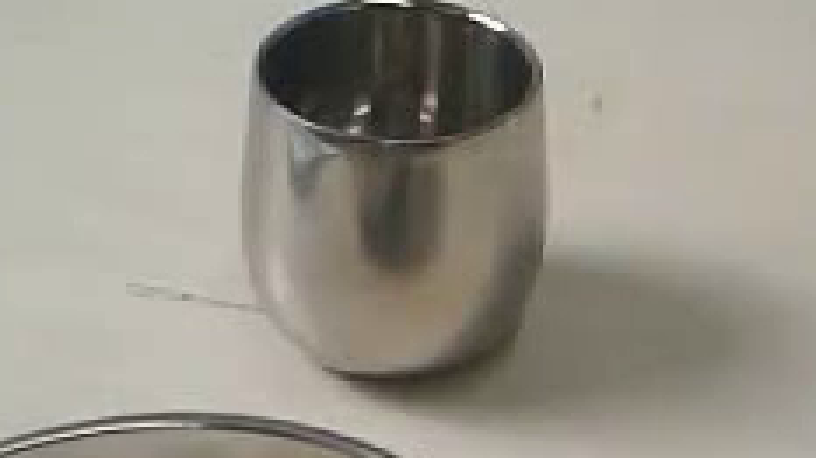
<question>What's the depth to the cup at (393, 180)? Tell me briefly.</question>
<answer>Somewhere near 37.7 cm.</answer>
<question>How much is the width of the cup at (393, 180)? Tell me briefly.</question>
<answer>Just about 6.9 cm.</answer>
